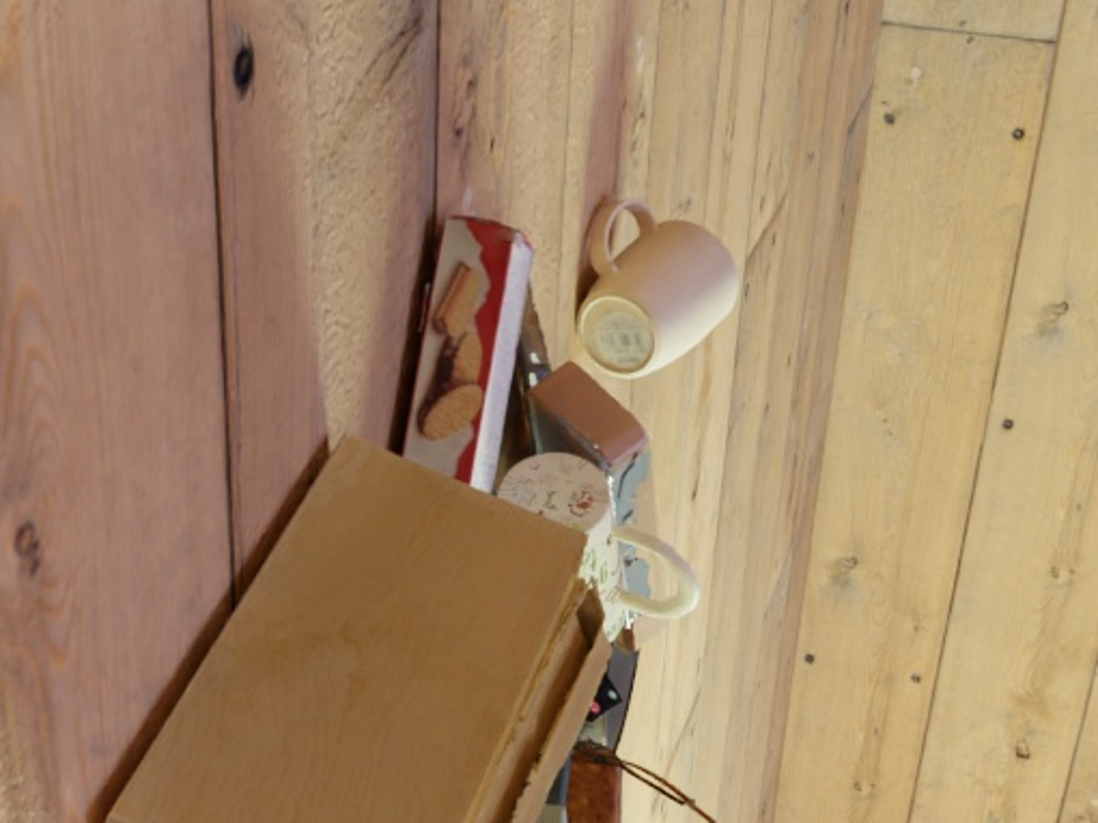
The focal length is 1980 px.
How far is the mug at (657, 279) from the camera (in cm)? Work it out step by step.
Edges: (633, 200), (633, 378)
Physical size ≈ 11.9 cm
Size in the image = 378 - 200 = 178 px
Depth = focal length × physical size / size in the image = 1980 × 11.9 / 178 = 132.4 cm
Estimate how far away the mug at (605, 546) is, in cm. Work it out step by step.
Edges: (535, 454), (665, 620)
Physical size ≈ 11.2 cm
Size in the image = √((665 - 535)² + (620 - 454)²) = 211 px
Depth = focal length × physical size / size in the image = 1980 × 11.2 / 211 = 105.1 cm
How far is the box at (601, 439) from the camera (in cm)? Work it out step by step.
Edges: (529, 297), (650, 597)
Physical size ≈ 18.9 cm
Size in the image = √((650 - 529)² + (597 - 297)²) = 323 px
Depth = focal length × physical size / size in the image = 1980 × 18.9 / 323 = 115.9 cm
